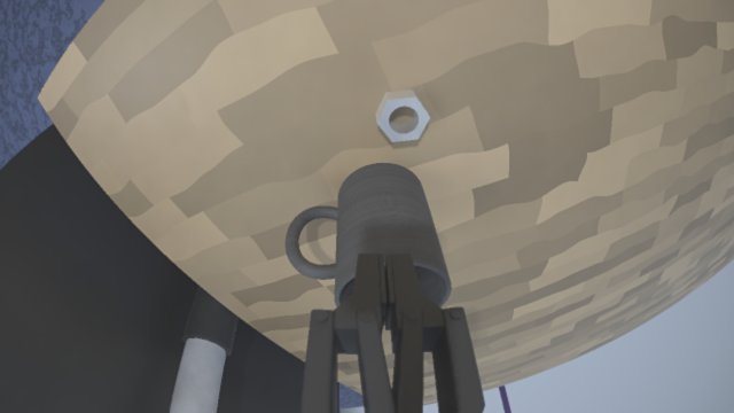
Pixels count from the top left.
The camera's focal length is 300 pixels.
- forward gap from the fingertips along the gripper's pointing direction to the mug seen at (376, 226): 5.6 centimeters.
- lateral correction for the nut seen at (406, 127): Right.
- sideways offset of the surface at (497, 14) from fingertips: Right by 8.4 centimeters.
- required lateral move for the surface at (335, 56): Left.
